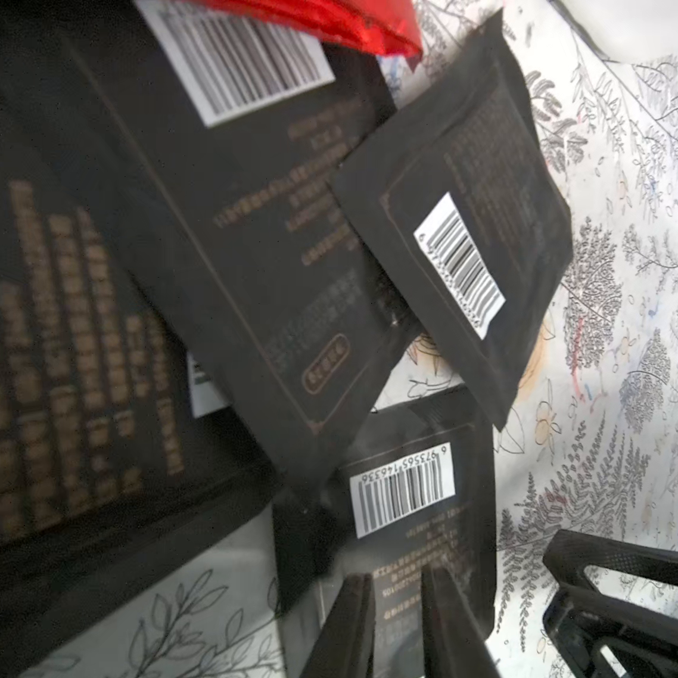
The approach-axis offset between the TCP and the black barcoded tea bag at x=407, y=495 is 2.7 cm.
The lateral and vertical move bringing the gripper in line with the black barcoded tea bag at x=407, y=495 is 0.5 cm right and 0.1 cm up.
